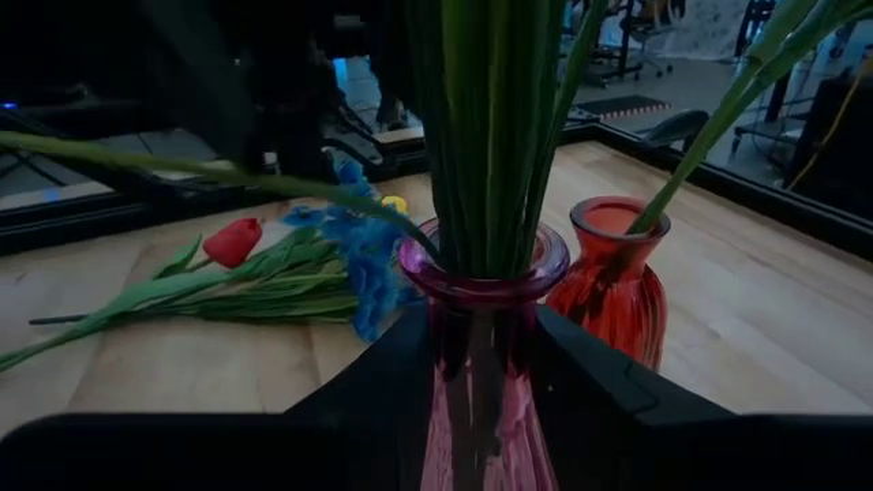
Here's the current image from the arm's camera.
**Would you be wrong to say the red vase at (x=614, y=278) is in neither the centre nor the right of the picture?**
yes

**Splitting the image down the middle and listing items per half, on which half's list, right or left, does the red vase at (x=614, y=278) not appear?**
left

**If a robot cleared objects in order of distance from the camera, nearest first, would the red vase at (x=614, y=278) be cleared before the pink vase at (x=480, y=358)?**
no

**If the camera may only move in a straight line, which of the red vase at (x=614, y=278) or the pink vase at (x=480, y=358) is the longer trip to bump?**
the red vase

